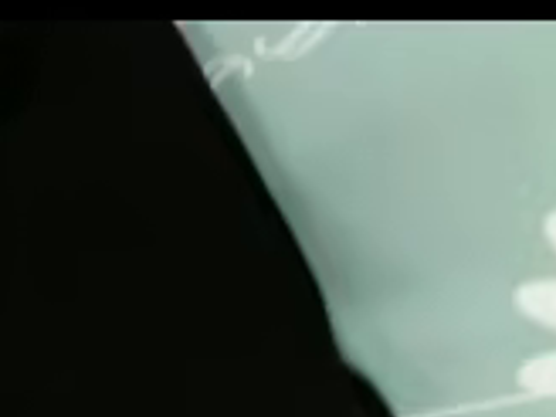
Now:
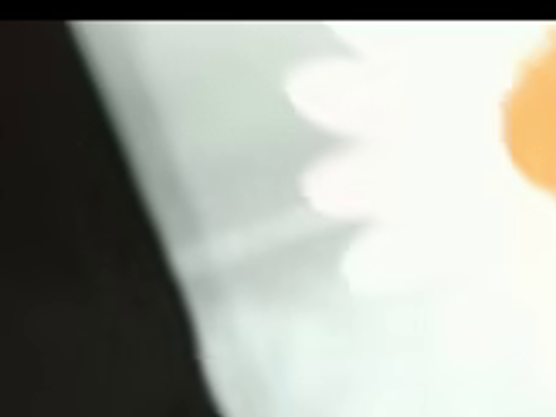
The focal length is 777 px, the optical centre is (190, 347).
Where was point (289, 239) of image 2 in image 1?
[495, 412]
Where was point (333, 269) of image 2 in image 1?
out of view
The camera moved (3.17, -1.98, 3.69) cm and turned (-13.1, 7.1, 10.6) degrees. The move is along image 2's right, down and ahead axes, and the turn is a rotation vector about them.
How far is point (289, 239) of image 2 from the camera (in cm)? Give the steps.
In image 1: (495, 412)
Lens distortion: small
With the camera's turn undone = (495, 412) rotated by (13.1, -7.1, -10.6) degrees = (382, 188)
Disparity in x = 382 - 289 = 93 px
Pixels from centre = 382 - 190 = 192 px
Depth = (focal length × move right - pixels from centre × move ahead) / disparity = (777 × 3.17 - 192 × 3.69) / 93 = (2463.09 - 708.48) / 93 = 1754.61 / 93 = 18.9 cm
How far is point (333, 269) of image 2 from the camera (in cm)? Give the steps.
In image 1: out of view, so can't triangulate
Depth ≈ 19.1 cm
